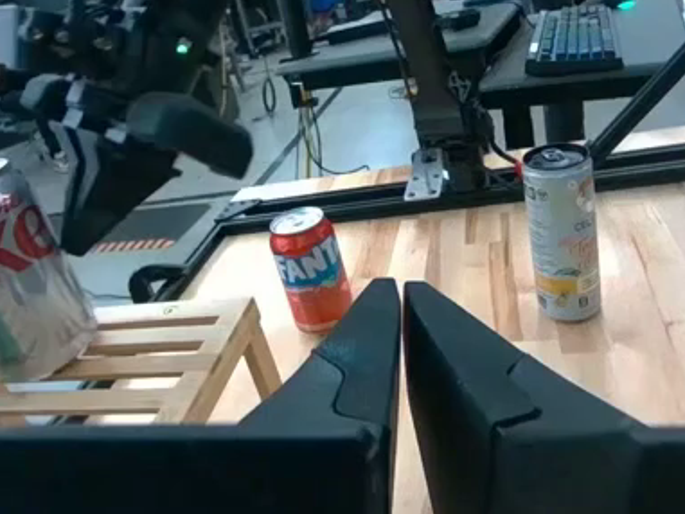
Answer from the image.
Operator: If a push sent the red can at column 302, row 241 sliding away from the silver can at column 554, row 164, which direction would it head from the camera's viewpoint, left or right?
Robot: left
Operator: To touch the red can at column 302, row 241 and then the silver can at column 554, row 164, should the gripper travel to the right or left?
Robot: right
